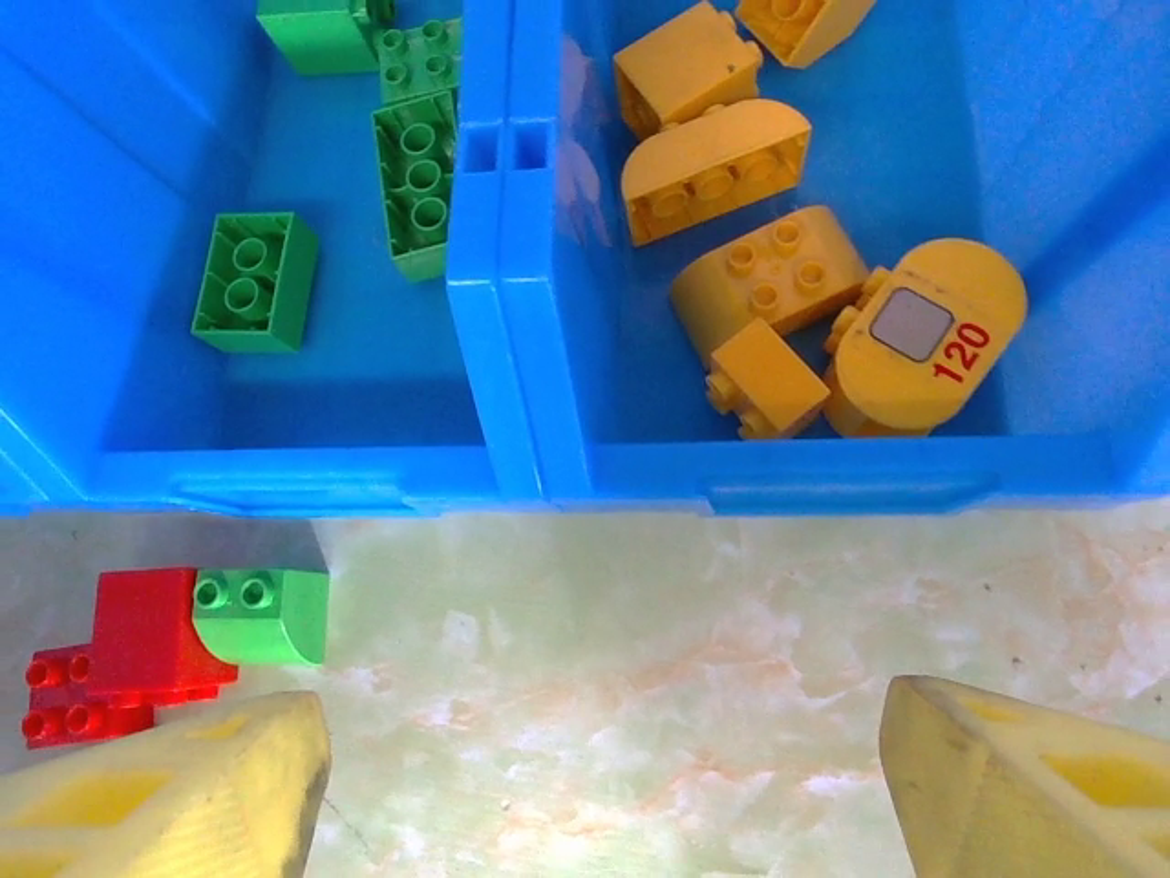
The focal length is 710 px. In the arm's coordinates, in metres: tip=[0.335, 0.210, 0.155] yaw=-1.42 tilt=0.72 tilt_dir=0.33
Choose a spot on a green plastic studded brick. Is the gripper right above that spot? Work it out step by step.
Green plastic studded brick: pixel (262, 256)
Where the gripper would land: (675, 672)
Error right in the picture ≈ -0.139 m
Error up in the picture ≈ 0.148 m
Picture right, in the arm's axes = (cos(yaw), sin(yaw)) = (cos(-1.42), sin(-1.42)) = (0.150, -0.989)
Picture up, in the arm's axes = (-sin(yaw), cos(yaw)) = (0.989, 0.150)
Move = error right × picture right + error up × picture up = -0.139 × (0.150, -0.989) + 0.148 × (0.989, 0.150) = (0.126, 0.160) m
New position = tip + move = (0.335, 0.210) + (0.126, 0.160) = (0.461, 0.370) m
Distance to move = √(0.126² + 0.160²) = 0.204 m
Lined up (within 0.02 m)? 0.204 ≥ 0.02, so no
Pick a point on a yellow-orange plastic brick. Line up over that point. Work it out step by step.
Yellow-orange plastic brick: pixel (733, 156)
Where the gripper would land: (675, 672)
Error right in the picture ≈ 0.030 m
Error up in the picture ≈ 0.159 m
Picture right, in the arm's axes = (cos(yaw), sin(yaw)) = (cos(-1.42), sin(-1.42)) = (0.150, -0.989)
Picture up, in the arm's axes = (-sin(yaw), cos(yaw)) = (0.989, 0.150)
Move = error right × picture right + error up × picture up = 0.030 × (0.150, -0.989) + 0.159 × (0.989, 0.150) = (0.162, -0.006) m
New position = tip + move = (0.335, 0.210) + (0.162, -0.006) = (0.497, 0.204) m
Distance to move = √(0.162² + (-0.006)²) = 0.162 m
Lined up before moving (within 0.02 m)? 0.162 ≥ 0.02, so no
